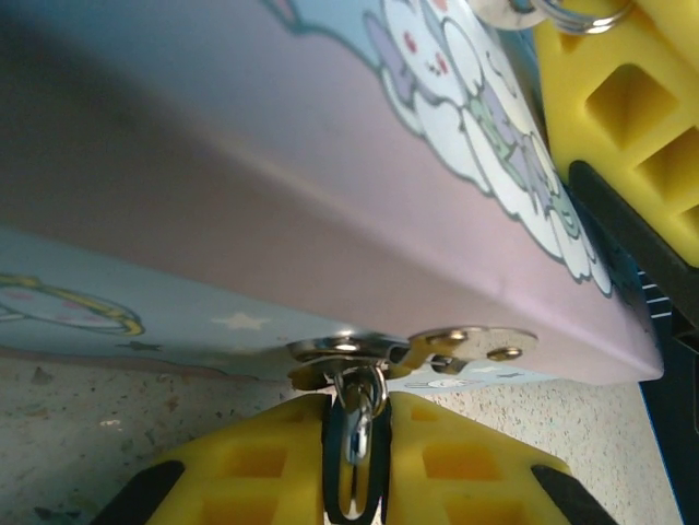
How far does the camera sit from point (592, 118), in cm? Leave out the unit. 6.6
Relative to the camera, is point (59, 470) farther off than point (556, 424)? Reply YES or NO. NO
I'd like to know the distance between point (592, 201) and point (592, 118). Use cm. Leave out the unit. 1.5
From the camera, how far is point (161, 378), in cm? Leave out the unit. 8.7
